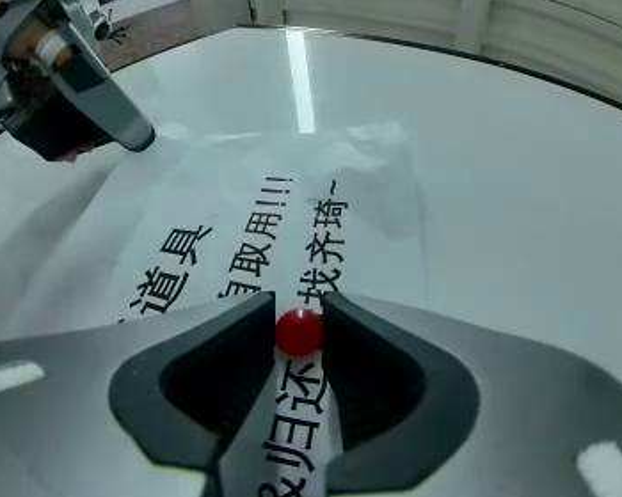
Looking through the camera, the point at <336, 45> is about 27.7 cm away.
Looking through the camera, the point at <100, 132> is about 14.2 cm away.
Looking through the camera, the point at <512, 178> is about 13.4 cm away.
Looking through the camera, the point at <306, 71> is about 23.8 cm away.
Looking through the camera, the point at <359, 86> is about 20.7 cm away.
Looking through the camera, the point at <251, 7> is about 158.1 cm away.
